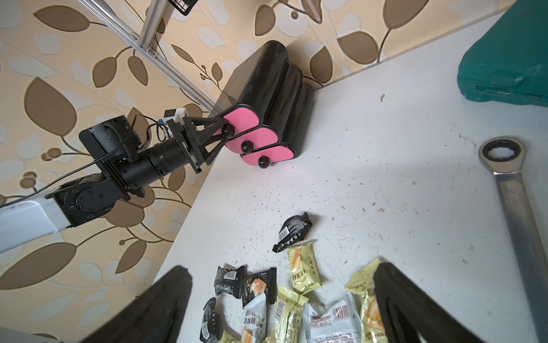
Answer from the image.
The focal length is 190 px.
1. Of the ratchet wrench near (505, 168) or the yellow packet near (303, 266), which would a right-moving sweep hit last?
the ratchet wrench
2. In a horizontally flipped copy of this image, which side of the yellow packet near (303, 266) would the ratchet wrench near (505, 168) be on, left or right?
left
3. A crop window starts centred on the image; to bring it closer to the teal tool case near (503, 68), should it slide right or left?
right
